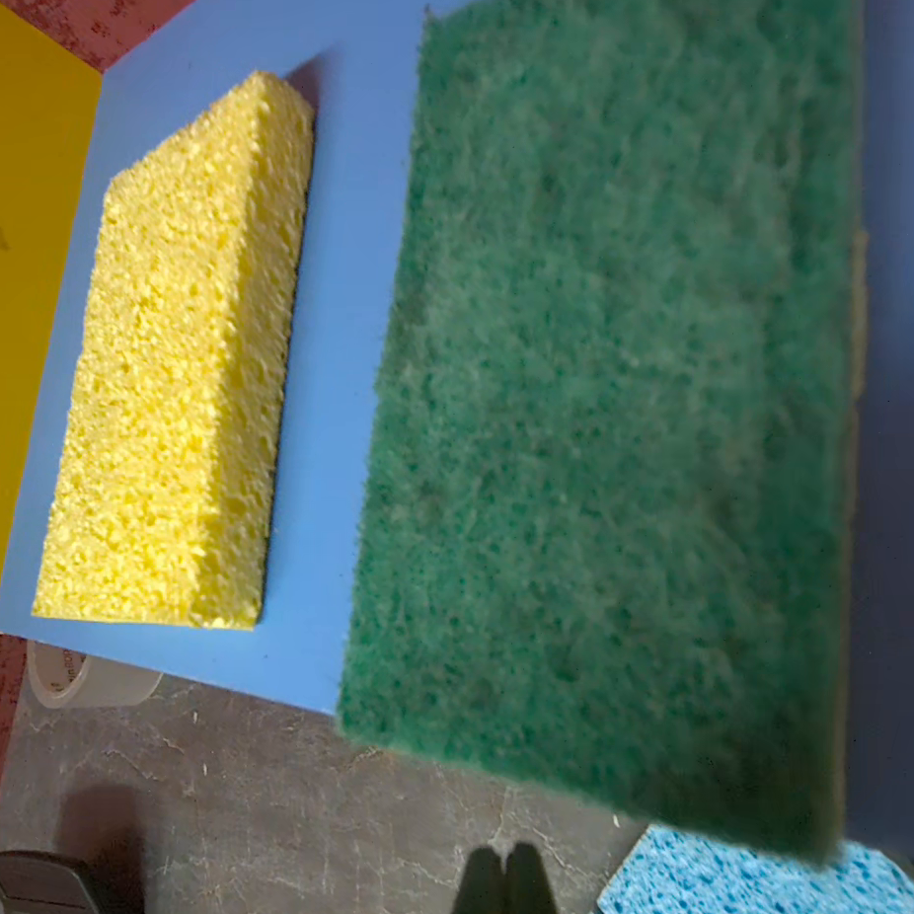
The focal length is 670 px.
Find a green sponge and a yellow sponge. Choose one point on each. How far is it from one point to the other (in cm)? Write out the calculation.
Green sponge: pixel (599, 637), depth ≈ 8.1 cm
Yellow sponge: pixel (165, 477), depth ≈ 15.0 cm
Gap across the image ≈ 8.9 cm
Depth gap = 15.0 - 8.1 = 6.9 cm
Total distance = √(gap across the image² + depth gap²) = √(8.9² + 6.9²) = 11.3 cm
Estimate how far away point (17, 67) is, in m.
0.235
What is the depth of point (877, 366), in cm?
8.5
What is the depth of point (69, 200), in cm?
24.8
